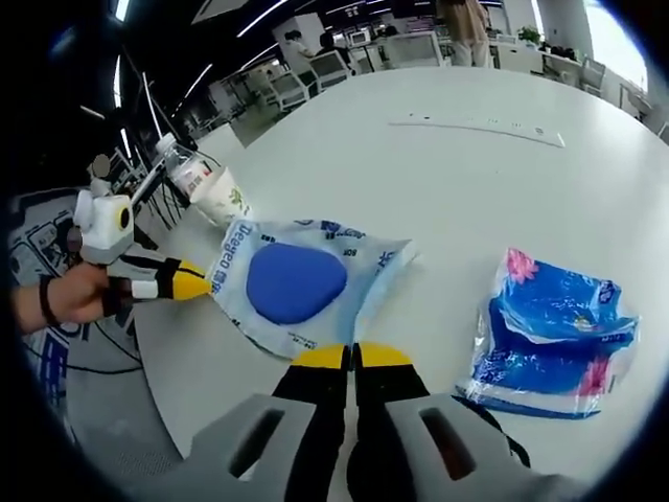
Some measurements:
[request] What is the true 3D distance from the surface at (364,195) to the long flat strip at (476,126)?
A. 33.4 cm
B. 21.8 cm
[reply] B
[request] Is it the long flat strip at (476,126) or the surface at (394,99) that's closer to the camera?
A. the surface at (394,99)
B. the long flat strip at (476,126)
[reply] B
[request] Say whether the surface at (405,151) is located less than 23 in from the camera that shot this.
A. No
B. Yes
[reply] B
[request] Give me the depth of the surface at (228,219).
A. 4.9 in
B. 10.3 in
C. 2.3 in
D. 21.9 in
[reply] B
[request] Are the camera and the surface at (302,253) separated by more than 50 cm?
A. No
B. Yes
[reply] A
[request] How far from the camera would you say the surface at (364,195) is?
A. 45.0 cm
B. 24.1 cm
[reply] B
